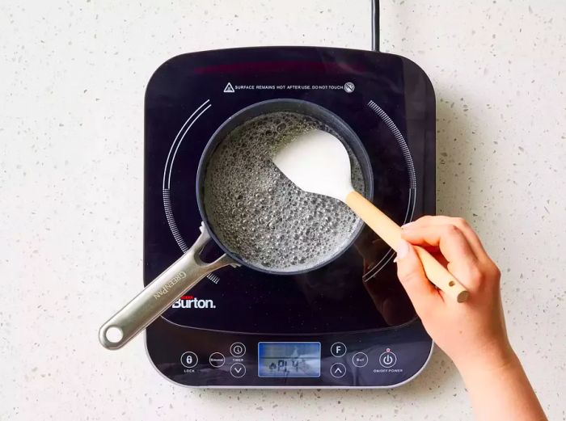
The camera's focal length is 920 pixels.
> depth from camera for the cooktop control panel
Looks like 972 mm.
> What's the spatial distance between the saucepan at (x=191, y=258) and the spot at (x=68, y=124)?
That's roughly 224 mm.
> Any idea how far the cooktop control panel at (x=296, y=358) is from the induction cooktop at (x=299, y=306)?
Just about 56 mm.
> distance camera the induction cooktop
I'd estimate 963 mm.
